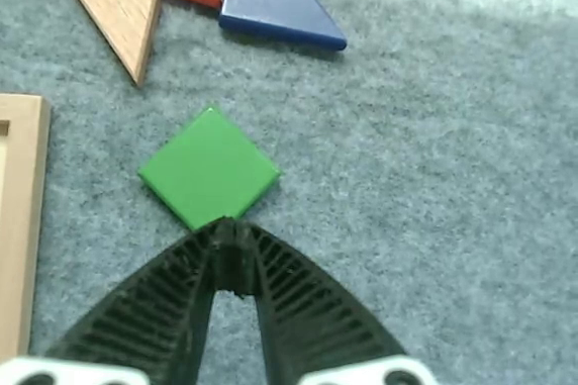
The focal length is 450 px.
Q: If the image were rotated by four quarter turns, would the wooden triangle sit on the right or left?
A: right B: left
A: B: left
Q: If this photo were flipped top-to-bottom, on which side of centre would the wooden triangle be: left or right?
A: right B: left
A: B: left
